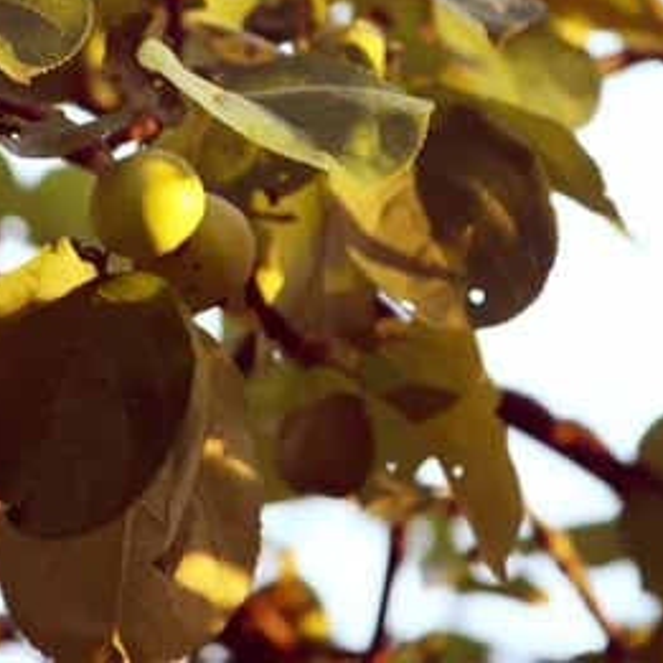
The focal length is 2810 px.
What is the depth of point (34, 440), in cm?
64.0
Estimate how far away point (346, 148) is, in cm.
61.2
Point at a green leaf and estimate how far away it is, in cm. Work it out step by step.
Position in the image: (69, 389)
Endpoints: (41, 537), (90, 267)
Size in the image = √((90 - 41)² + (537 - 267)²) = 274 px
Physical size ≈ 6.3 cm
Distance from the camera = focal length × physical size / size in the image = 2810 × 6.3 / 274 = 64.6 cm
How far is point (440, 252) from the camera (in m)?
0.763
